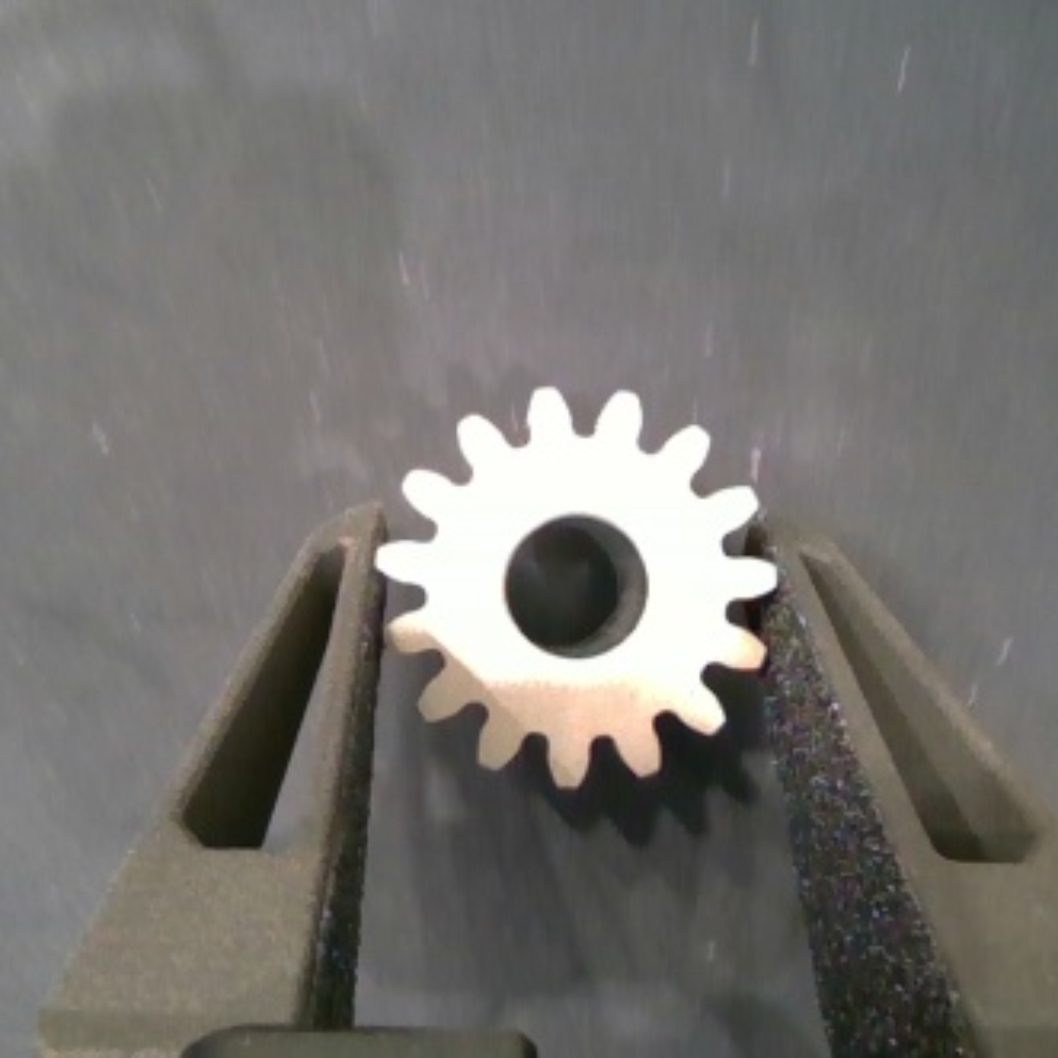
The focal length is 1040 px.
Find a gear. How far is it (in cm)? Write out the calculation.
Location: (592, 497)
Endpoints: (527, 446), (649, 772)
Size in pixels = √((649 - 527)² + (772 - 446)²) = 348 px
Physical size ≈ 3.7 cm
Distance = focal length · physical size / size in pixels = 1040 · 3.7 / 348 = 11.1 cm
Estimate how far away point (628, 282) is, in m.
0.138
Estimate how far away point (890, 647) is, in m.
0.097
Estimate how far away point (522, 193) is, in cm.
13.8
